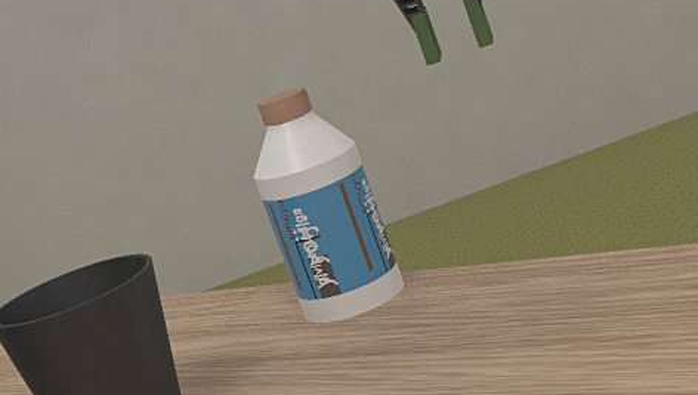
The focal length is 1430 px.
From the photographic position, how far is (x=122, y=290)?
71.4 cm

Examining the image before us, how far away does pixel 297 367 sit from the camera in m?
0.781

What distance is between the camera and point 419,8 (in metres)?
0.778

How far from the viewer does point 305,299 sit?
2.775 feet

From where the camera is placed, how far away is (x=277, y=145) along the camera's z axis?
2.709ft

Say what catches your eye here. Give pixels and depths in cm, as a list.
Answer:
- cup [96,358]: 71.3 cm
- bottle [323,212]: 82.0 cm

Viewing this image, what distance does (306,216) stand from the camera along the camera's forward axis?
0.822 metres
